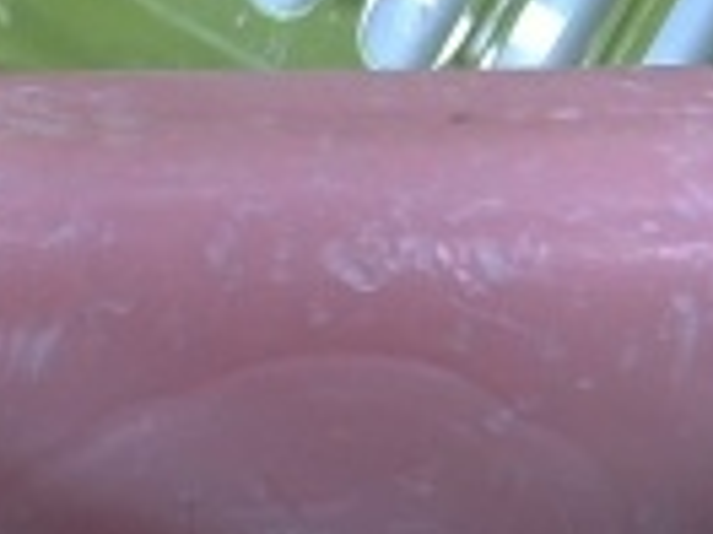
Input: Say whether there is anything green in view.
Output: Yes, at the top.
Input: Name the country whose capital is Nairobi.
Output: Kenya.
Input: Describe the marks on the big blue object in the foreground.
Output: The big foreground object is pink, not blue; it has pale, scuffed marks.
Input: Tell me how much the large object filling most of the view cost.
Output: I can't tell its price from a photo.
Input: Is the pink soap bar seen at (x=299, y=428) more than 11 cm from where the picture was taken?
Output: Nope.
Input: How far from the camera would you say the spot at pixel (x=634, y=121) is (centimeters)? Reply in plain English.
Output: I'd say 7 cm.
